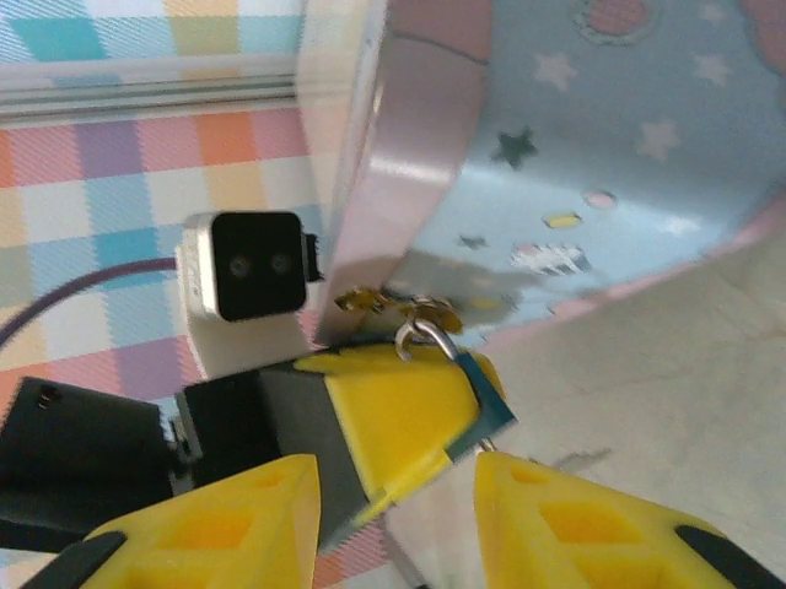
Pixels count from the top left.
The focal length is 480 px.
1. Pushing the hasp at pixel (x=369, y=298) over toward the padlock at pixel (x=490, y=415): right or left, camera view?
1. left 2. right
2. right
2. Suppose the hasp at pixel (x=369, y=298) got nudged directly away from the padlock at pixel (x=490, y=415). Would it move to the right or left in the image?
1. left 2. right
1. left
